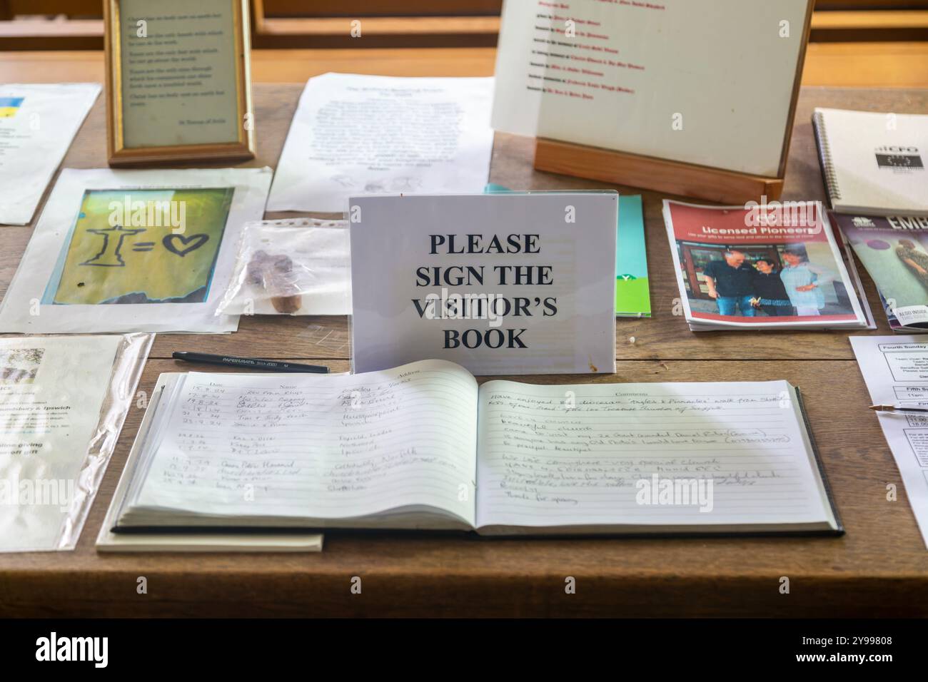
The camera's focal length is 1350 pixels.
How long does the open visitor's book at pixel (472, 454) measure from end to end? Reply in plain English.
In the real world, the longest dimension of the open visitor's book at pixel (472, 454) is about 495 millimeters.
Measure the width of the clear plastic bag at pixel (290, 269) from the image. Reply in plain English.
A grasp on the clear plastic bag at pixel (290, 269) requires a jaw opening of about 108 millimeters.
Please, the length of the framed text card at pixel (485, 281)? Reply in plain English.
The object referred to as the framed text card at pixel (485, 281) is roughly 202 millimeters long.
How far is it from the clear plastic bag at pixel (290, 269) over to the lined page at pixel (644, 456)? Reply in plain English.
The lined page at pixel (644, 456) lies at a distance from the clear plastic bag at pixel (290, 269) of about 369 millimeters.
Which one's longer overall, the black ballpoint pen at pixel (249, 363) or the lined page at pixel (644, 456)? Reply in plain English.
In reality, between the black ballpoint pen at pixel (249, 363) and the lined page at pixel (644, 456), the bigger object is the lined page.
